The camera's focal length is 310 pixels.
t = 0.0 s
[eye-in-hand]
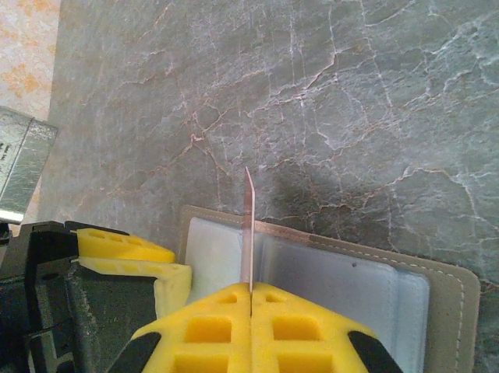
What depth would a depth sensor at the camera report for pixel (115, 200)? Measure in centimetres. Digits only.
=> 28.6
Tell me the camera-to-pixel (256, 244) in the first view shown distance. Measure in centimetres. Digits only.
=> 15.3
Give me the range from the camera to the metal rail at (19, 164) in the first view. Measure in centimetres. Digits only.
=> 11.9
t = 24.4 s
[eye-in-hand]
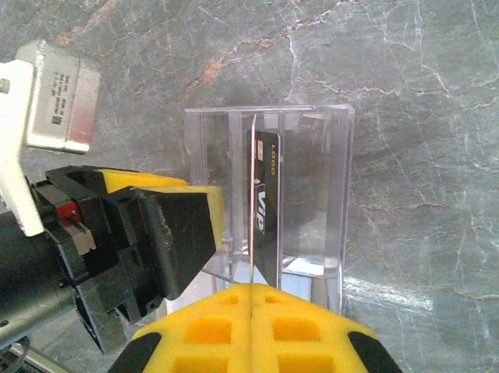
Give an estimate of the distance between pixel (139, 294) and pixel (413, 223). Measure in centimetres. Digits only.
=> 15.7
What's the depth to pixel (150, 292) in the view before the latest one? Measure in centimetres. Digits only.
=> 14.1
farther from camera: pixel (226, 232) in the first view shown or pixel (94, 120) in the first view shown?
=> pixel (94, 120) in the first view shown
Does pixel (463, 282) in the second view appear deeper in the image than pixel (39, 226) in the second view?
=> Yep
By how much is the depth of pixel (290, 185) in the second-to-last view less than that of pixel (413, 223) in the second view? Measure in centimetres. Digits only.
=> 3.7
